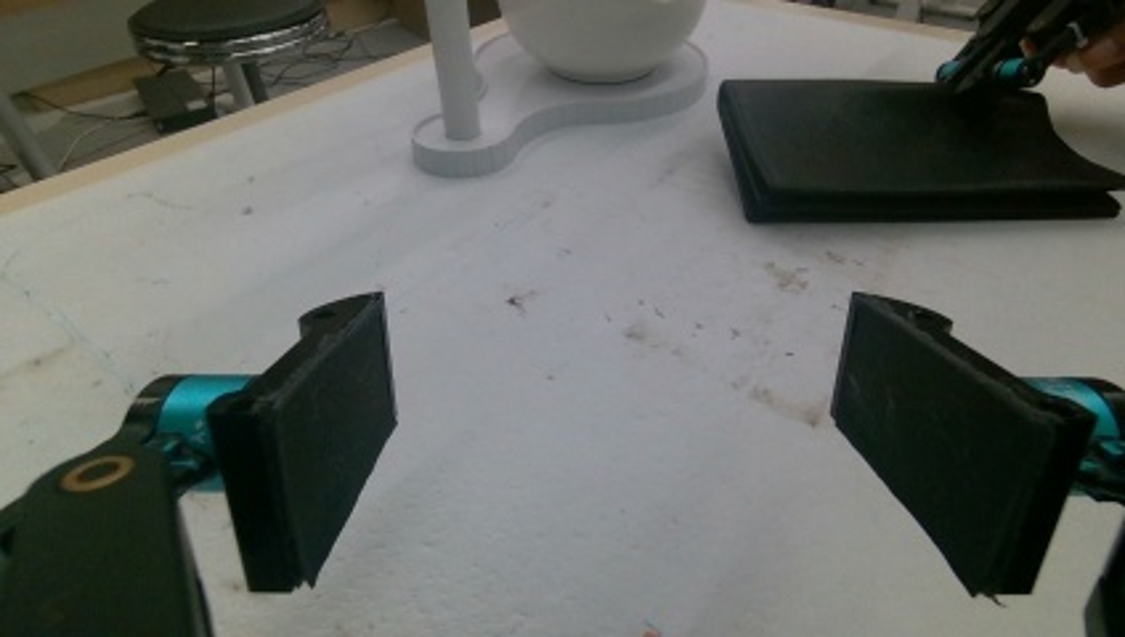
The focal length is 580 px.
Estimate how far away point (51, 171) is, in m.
1.385
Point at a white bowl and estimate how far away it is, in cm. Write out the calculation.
Position in the image: (598, 41)
Edges: (518, 41), (685, 41)
Span in the image = 685 - 518 = 167 px
Real span ≈ 10.5 cm
Distance from the camera = focal length * real span / span in the image = 580 * 10.5 / 167 = 36.5 cm
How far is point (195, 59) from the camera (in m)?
0.921
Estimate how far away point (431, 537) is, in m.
0.163
